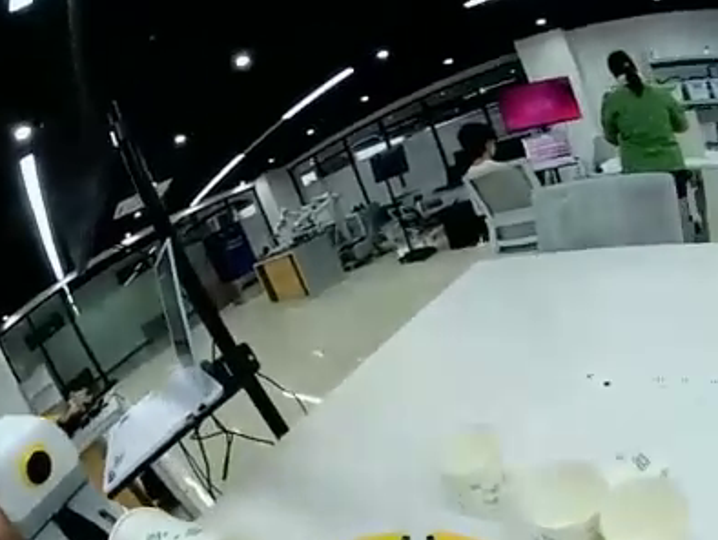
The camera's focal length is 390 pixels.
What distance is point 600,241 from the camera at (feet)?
2.9
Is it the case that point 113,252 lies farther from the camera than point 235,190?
No.
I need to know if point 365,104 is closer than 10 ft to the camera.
No.
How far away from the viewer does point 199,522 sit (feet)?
1.6
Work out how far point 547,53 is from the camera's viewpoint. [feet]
10.5
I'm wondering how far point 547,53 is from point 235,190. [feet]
14.9
